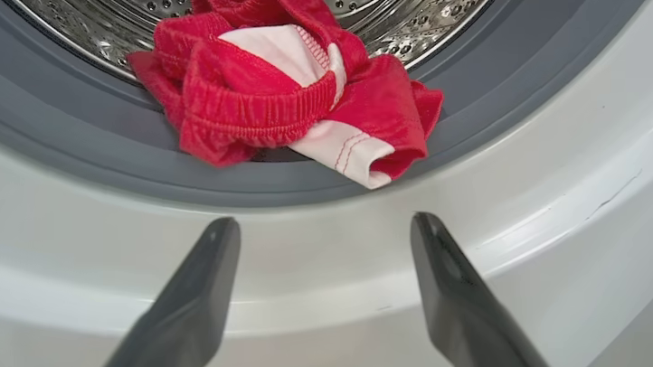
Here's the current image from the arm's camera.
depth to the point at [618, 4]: 17.4 centimetres
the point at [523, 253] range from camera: 25.1 centimetres
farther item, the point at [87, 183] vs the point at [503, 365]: The point at [87, 183]
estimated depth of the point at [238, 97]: 18.5 centimetres
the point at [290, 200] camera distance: 21.2 centimetres
